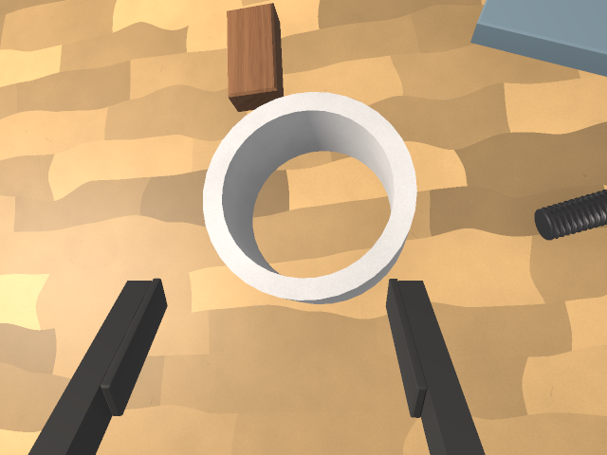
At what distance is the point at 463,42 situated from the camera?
9.29 inches

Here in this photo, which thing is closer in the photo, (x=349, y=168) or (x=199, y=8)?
(x=349, y=168)

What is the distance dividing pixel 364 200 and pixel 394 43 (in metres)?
0.096

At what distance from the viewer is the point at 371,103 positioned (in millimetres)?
238

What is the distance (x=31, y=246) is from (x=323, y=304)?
18.2 cm

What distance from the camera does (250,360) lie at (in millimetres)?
219

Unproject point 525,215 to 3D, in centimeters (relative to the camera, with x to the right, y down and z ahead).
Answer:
(11.1, -0.6, 21.1)

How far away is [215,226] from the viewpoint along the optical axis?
186 mm

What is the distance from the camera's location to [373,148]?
196 millimetres

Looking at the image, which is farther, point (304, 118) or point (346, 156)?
point (346, 156)

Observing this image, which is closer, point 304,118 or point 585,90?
point 304,118

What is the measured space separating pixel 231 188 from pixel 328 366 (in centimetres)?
10.1

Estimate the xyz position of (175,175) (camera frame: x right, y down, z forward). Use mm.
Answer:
(-76, -31, 249)

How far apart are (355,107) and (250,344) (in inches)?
5.12

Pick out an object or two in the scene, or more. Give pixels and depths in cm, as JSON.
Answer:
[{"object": "block", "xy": [254, 57], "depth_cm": 23.4}]

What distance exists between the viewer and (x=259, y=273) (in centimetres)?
17.8

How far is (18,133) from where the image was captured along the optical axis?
0.905ft

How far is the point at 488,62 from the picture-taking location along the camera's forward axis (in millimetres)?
231
